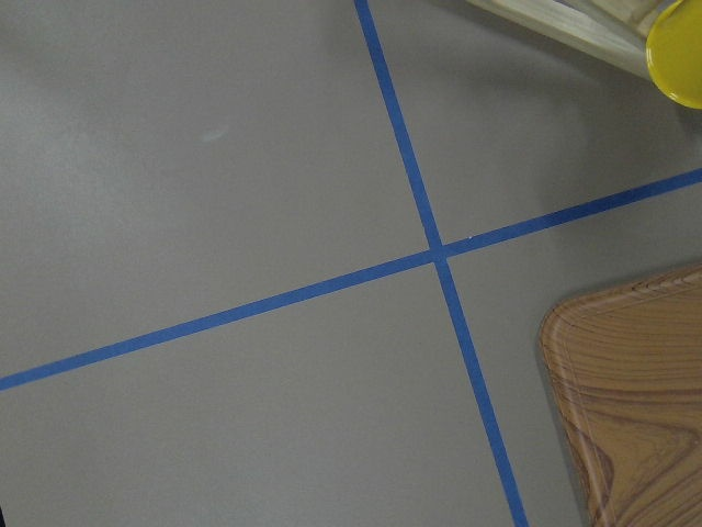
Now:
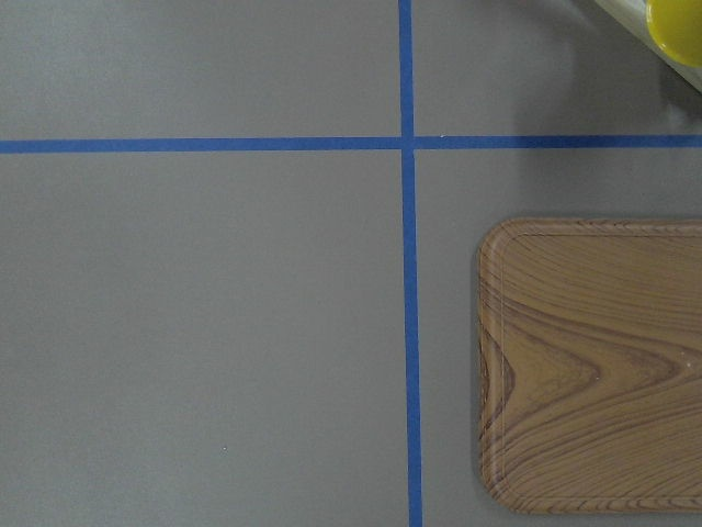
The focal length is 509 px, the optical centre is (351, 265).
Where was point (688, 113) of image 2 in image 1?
out of view
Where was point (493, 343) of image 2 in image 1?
[580, 434]
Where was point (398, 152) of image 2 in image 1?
[431, 265]
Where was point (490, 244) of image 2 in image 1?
[550, 335]
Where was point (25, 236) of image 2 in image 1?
[107, 442]
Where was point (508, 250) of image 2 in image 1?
[570, 338]
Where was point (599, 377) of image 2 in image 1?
[697, 440]
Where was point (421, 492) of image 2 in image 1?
out of view
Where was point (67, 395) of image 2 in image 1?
out of view
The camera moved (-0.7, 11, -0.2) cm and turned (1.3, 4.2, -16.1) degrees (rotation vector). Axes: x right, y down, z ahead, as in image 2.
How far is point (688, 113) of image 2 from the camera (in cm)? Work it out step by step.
In image 1: out of view, so can't triangulate
Depth by eye ≈ 40.0 cm
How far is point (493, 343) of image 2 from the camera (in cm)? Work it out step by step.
In image 1: (580, 434)
Lens distortion: small
Corrected for the turn = (580, 434) rotated by (-1.3, -4.2, 16.1) degrees = (483, 493)
Disparity in y = 493 - 343 = 150 px
Pixels from centre = 493 - 265 = 228 px
Depth = (focal length * move down - pixels from centre * move ahead) / disparity = (509 * 11 - 228 * (-0.2)) / 150 = (5599 - (-45.6)) / 150 = 5644.6 / 150 = 37.6 cm
